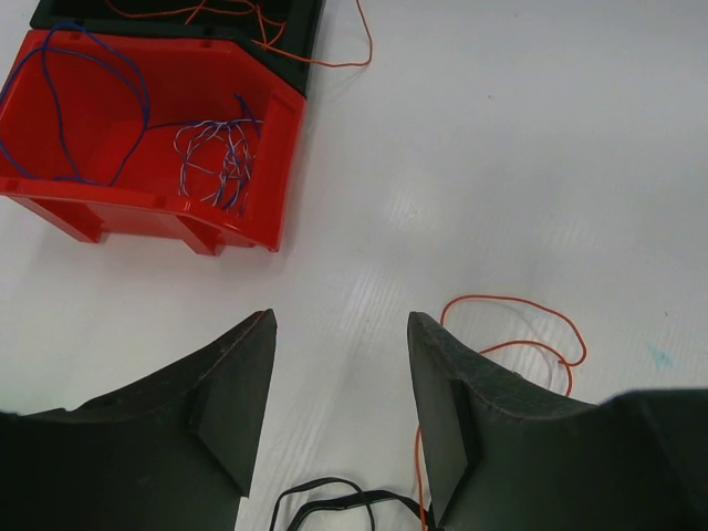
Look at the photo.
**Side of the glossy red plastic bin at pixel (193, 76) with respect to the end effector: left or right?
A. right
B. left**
B

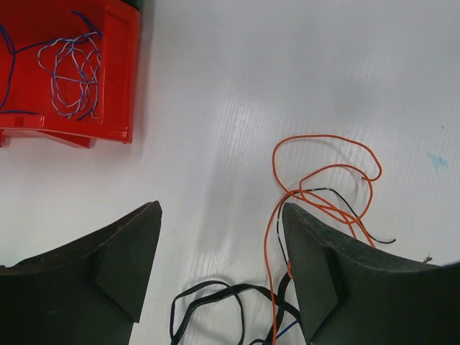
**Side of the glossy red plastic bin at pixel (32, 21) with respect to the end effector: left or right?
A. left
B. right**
A

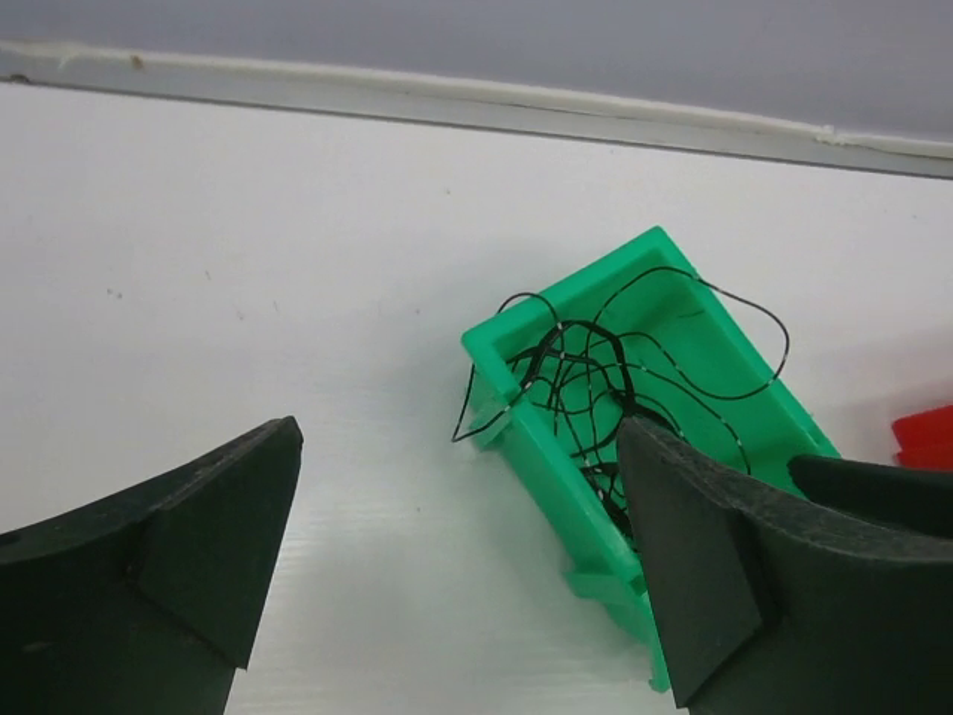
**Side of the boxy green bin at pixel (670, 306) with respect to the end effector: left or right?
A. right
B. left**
A

